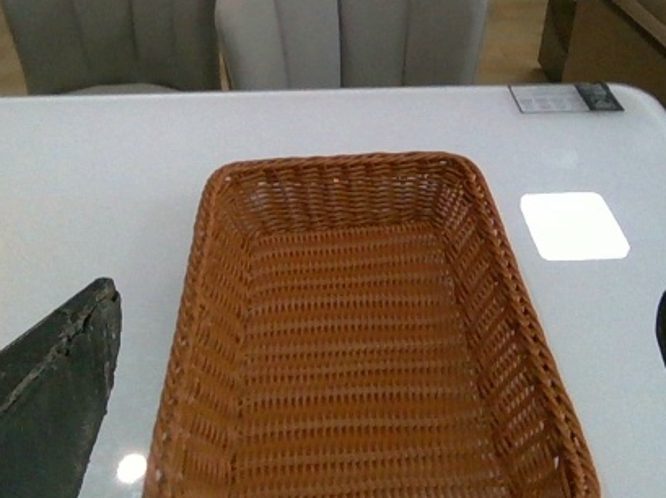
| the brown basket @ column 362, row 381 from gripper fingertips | 39.3 cm. |
